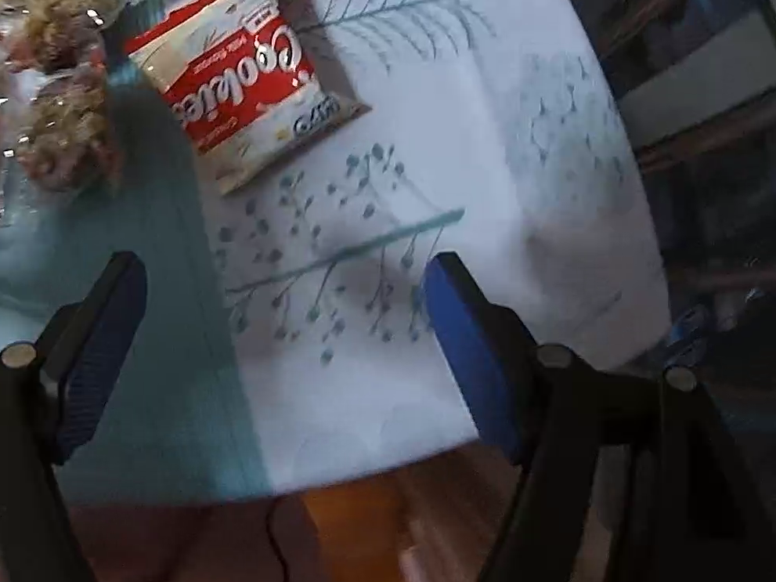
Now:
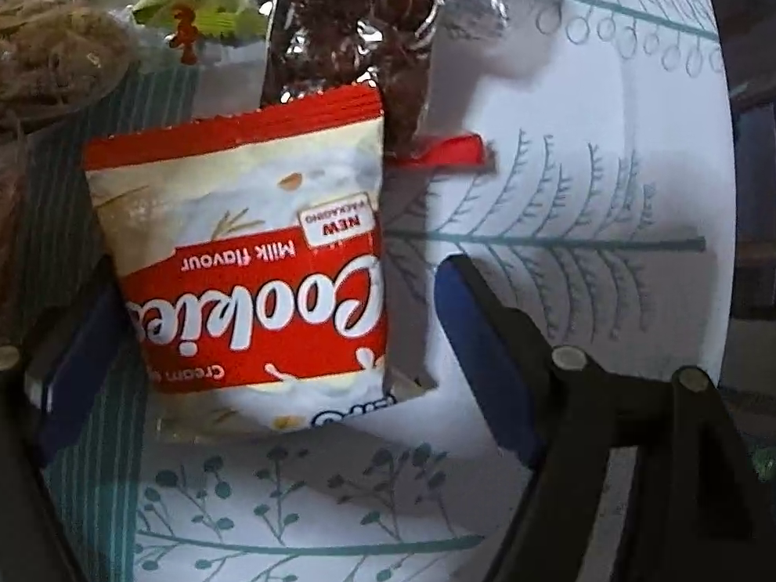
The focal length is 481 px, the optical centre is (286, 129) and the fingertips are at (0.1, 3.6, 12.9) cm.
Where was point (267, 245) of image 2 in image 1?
[232, 42]
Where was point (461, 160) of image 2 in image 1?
out of view
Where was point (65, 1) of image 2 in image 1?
out of view
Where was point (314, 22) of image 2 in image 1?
out of view
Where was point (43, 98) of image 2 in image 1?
[89, 26]
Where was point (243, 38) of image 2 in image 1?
out of view
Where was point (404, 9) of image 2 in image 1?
out of view
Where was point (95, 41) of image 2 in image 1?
out of view
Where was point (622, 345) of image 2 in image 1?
[482, 49]
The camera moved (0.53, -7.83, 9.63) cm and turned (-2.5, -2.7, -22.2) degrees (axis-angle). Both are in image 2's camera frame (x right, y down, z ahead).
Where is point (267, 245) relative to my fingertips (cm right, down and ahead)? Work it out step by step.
Match in image 1: (232, 42)
Lens distortion: small
Corrected for the turn = (232, 42) rotated by (2.5, 2.7, 22.2) degrees = (295, 11)
Disparity in y = 11 - 245 = -234 px
Pixels from centre = 11 - 129 = -118 px
Depth = (focal length * move down - pixels from centre * move ahead) / disparity = (481 * (-7.83) - (-118) * 9.63) / (-234) = (-3766.23 - (-1136.34)) / (-234) = -2629.89 / (-234) = 11.2 cm
Right of the camera = (x - centre x) * depth / focal length = (267 - 286) * 11.2 / 481 = -0.4 cm
Down from the camera = (y - centre y) * depth / focal length = (245 - 129) * 11.2 / 481 = 2.7 cm
Offset = (right, down, depth) - fingertips = (-0.4, 2.7, 11.2) - (0.1, 3.6, 12.9) = (-0.5, -0.9, -1.7) cm
Between the fingers? maybe
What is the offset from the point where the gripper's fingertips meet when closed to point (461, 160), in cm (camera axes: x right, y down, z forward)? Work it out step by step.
Match in image 1: out of view, so can't triangulate
Estimated depth ≈ 12.1 cm
Right of the camera ≈ 4.6 cm
Down from the camera ≈ 0.8 cm
Offset = (right, down, depth) - fingertips = (4.6, 0.8, 12.1) - (0.1, 3.6, 12.9) = (4.5, -2.8, -0.8) cm
Between the fingers? no
